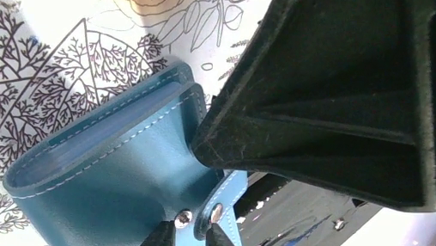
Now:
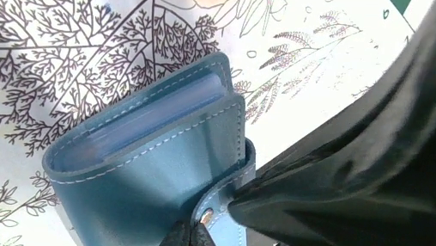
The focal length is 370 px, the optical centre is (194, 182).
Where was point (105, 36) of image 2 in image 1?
[36, 68]
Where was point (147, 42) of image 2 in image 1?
[84, 68]
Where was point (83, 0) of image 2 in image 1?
[5, 35]
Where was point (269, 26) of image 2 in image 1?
[224, 36]
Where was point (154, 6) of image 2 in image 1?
[87, 32]
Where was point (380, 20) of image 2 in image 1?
hidden
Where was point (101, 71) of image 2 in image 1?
[37, 102]
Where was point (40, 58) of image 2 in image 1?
out of view
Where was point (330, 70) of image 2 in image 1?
hidden
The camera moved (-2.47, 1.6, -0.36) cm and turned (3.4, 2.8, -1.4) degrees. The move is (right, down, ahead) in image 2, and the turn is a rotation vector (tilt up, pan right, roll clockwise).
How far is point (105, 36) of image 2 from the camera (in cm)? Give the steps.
In image 1: (36, 68)
Lens distortion: small
With the camera's turn undone = (36, 68) rotated by (-3.4, -2.8, 1.4) degrees = (20, 85)
Parallax in x = 20 − 105 = -85 px
Pixels from centre = 20 − 194 = -174 px
Depth = (focal length × move right − pixels from centre × move ahead) / parallax = (370 × (-2.47) − (-174) × (-0.36)) / (-85) = (-913.9 − 62.64) / (-85) = -976.54 / (-85) = 11.5 cm
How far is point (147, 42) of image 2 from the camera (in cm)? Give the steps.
In image 1: (84, 68)
Lens distortion: small
With the camera's turn undone = (84, 68) rotated by (-3.4, -2.8, 1.4) degrees = (69, 87)
Parallax in x = 69 − 147 = -78 px
Pixels from centre = 69 − 194 = -125 px
Depth = (focal length × move right − pixels from centre × move ahead) / parallax = (370 × (-2.47) − (-125) × (-0.36)) / (-78) = (-913.9 − 45) / (-78) = -958.9 / (-78) = 12.3 cm
